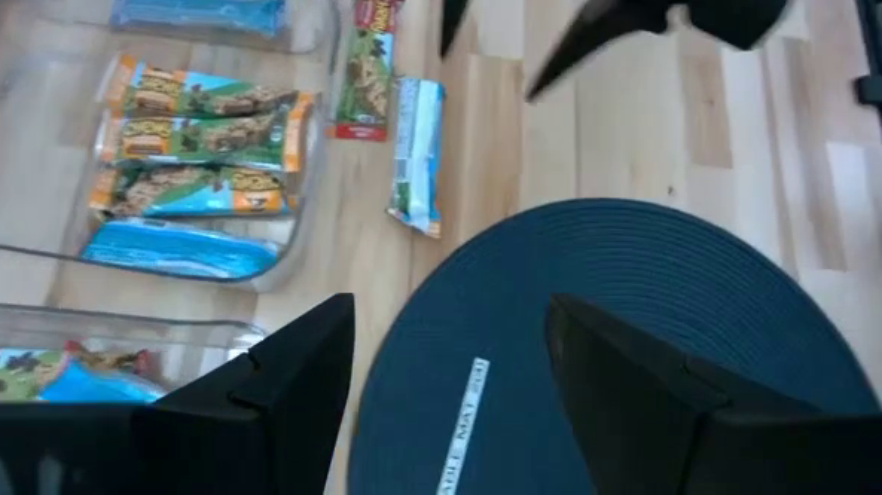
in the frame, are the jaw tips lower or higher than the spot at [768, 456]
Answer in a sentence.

The jaw tips are higher in the frame.

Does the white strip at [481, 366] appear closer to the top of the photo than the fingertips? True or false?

False.

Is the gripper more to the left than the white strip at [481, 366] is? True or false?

True.

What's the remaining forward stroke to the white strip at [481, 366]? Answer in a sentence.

Looking down the gripper's axis, the fingertips are behind the white strip at [481, 366] by 0.175 meters.

